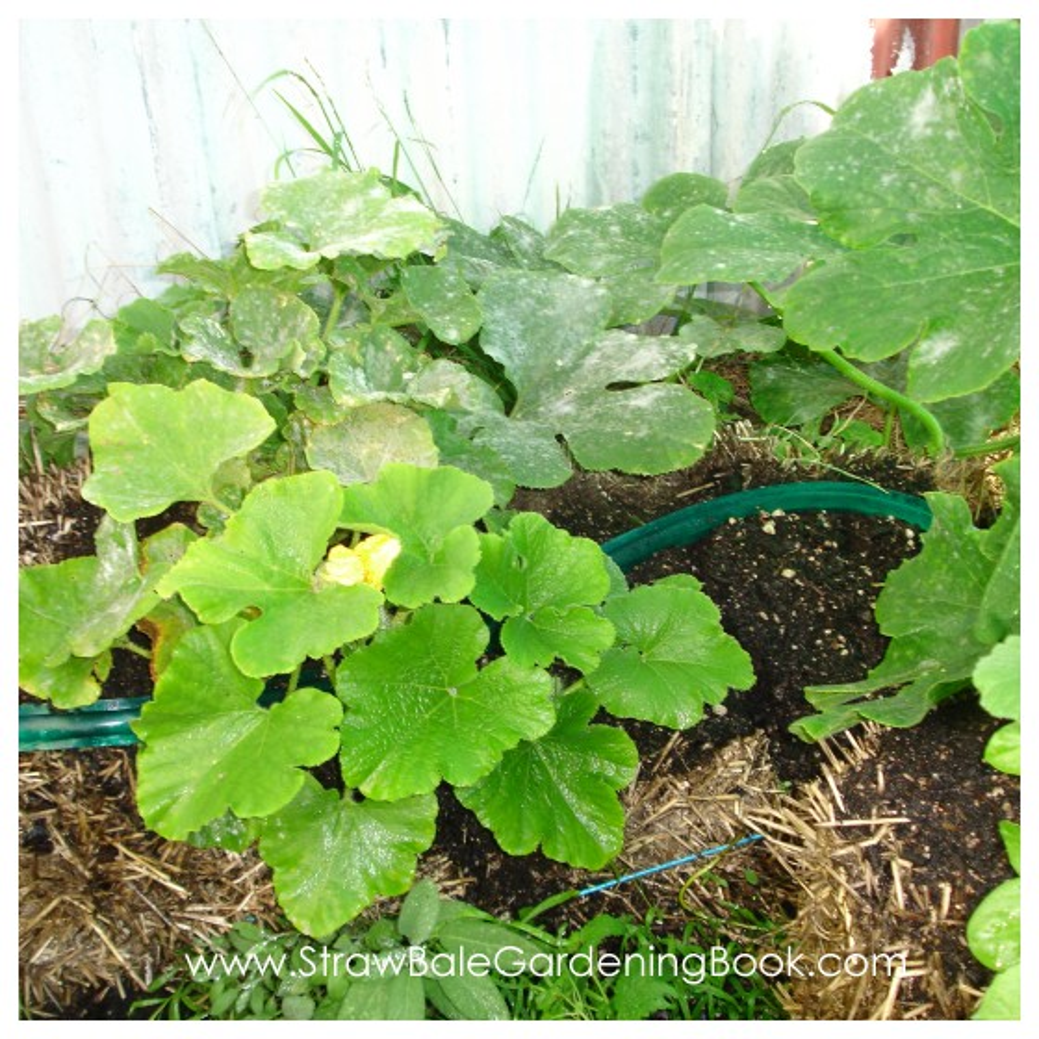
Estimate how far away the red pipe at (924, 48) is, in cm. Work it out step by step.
Edges: (871, 48), (958, 47)
Real size ≈ 15.7 cm
Size in pixels = √((958 - 871)² + (48 - 47)²) = 87 px
Focal length ≈ 1130 px
Distance from the camera = focal length · real size / size in pixels = 1130 · 15.7 / 87 = 203.9 cm
